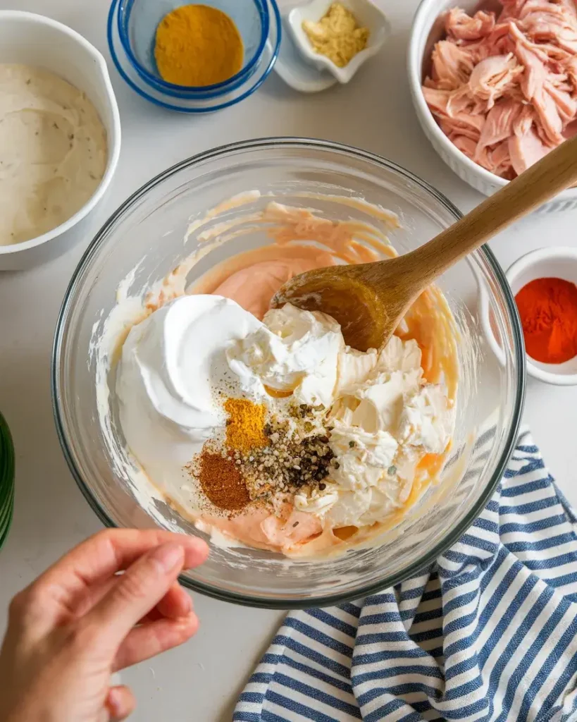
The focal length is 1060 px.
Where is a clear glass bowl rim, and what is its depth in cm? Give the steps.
Location: (516, 343)
Endpoints: (165, 170), (436, 555)
Apparent size = √((436 − 165)² + (555 − 170)²) = 471 px
Physical size ≈ 24.0 cm
Distance = focal length × physical size ÷ apparent size = 1060 × 24.0 ÷ 471 = 54.0 cm
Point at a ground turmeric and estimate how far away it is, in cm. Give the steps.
Location: (245, 424)
Endpoints: (240, 398), (249, 450)
Apparent size = √((249 − 240)² + (450 − 398)²) = 53 px
Physical size ≈ 2.7 cm
Distance = focal length × physical size ÷ apparent size = 1060 × 2.7 ÷ 53 = 54.0 cm
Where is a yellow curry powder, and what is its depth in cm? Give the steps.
Location: (198, 46)
Endpoints: (155, 45), (244, 49)
Apparent size = √((244 − 155)² + (49 − 45)²) = 89 px
Physical size ≈ 5.2 cm
Distance = focal length × physical size ÷ apparent size = 1060 × 5.2 ÷ 89 = 61.9 cm
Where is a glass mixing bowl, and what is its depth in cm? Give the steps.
Location: (163, 247)
Endpoints: (127, 200), (463, 529)
Apparent size = √((463 − 127)² + (529 − 200)²) = 470 px
Physical size ≈ 25.3 cm
Distance = focal length × physical size ÷ apparent size = 1060 × 25.3 ÷ 470 = 57.1 cm
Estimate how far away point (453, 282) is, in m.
0.594
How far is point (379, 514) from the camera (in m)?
0.565
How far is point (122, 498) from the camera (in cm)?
56.1
